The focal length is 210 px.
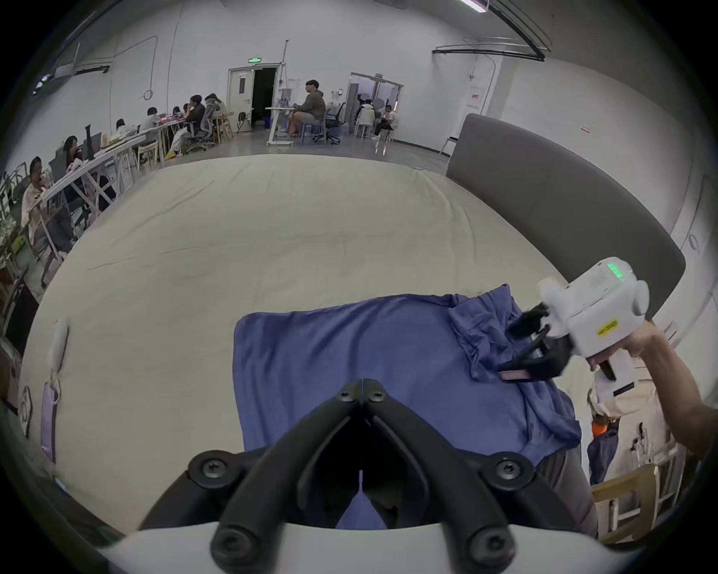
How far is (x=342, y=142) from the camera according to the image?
417.7 centimetres

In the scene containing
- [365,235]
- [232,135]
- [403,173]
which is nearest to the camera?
[365,235]

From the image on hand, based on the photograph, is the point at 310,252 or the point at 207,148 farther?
the point at 207,148

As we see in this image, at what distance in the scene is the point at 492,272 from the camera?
52.3cm

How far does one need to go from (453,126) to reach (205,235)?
876.2 cm

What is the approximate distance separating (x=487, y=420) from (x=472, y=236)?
0.591 metres

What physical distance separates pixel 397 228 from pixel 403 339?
35.3 centimetres

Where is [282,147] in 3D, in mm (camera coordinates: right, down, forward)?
(-1394, -2528, 3149)

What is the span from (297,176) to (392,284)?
618 millimetres

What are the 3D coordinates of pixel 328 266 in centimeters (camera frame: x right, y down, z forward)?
(-6.1, -4.1, 41.0)

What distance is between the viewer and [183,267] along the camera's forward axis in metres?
0.334

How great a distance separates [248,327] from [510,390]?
0.428 metres

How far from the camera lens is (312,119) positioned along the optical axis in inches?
114.85

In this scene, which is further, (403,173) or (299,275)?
(403,173)

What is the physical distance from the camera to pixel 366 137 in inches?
210.17

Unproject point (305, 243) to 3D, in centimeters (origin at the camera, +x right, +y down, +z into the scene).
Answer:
(-11.7, -9.6, 44.8)

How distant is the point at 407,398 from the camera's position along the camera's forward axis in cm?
25.6

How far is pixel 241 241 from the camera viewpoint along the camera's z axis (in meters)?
0.415

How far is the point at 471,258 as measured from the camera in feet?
1.796

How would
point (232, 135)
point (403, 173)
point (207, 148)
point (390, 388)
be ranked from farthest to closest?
point (232, 135) > point (207, 148) > point (403, 173) > point (390, 388)

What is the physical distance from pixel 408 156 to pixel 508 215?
15.260 feet

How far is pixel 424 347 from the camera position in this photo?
0.316 meters

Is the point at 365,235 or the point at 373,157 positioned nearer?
the point at 365,235
